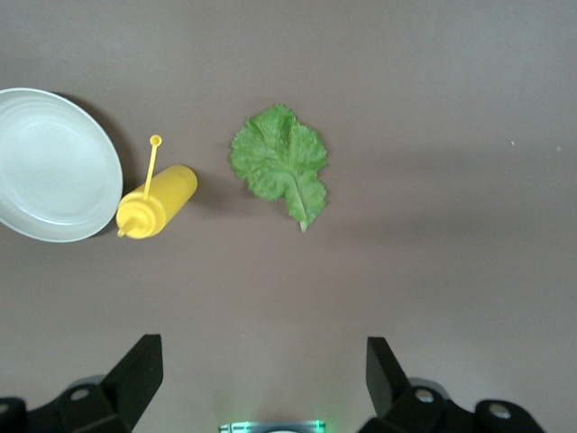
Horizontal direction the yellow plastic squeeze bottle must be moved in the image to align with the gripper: right.
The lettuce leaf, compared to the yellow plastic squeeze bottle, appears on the right side in the image.
